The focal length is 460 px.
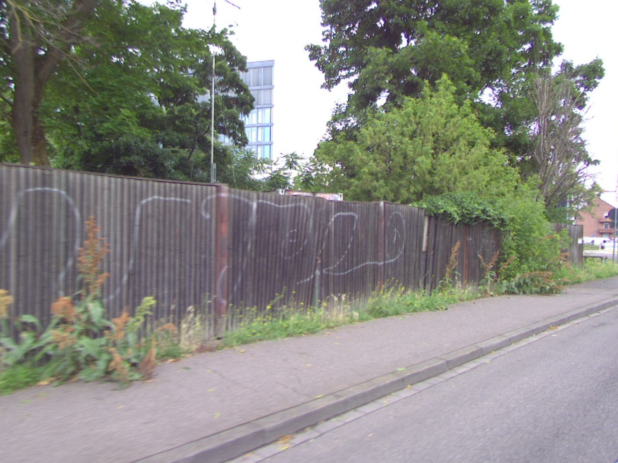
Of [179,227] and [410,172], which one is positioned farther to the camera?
[410,172]

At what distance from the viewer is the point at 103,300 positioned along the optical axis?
4.83 metres

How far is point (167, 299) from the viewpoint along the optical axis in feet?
18.1

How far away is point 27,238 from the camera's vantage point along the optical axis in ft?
14.3

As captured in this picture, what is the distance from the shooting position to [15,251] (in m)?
4.25

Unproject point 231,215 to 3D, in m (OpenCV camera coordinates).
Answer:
(-1.07, -0.22, 6.33)

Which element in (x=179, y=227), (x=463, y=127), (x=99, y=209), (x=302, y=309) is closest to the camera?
(x=99, y=209)

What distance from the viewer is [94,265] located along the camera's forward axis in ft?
14.7

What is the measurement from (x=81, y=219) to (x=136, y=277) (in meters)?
0.89

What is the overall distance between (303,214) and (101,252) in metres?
3.45

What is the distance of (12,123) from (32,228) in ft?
33.7

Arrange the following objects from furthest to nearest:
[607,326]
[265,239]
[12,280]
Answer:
1. [607,326]
2. [265,239]
3. [12,280]

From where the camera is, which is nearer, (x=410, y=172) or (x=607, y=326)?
(x=607, y=326)

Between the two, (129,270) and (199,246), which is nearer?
(129,270)

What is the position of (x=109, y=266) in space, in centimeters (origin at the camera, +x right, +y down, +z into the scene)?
(-225, 37, 499)

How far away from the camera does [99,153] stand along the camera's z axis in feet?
74.5

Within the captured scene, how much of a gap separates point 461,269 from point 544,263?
121 inches

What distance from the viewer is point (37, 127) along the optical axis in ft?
40.8

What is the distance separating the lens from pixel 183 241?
18.9 ft

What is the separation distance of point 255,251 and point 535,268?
10297mm

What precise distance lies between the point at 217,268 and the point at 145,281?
1119 mm

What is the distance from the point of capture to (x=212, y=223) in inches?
238

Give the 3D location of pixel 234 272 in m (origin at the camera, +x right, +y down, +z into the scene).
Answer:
(-1.05, 0.54, 6.35)
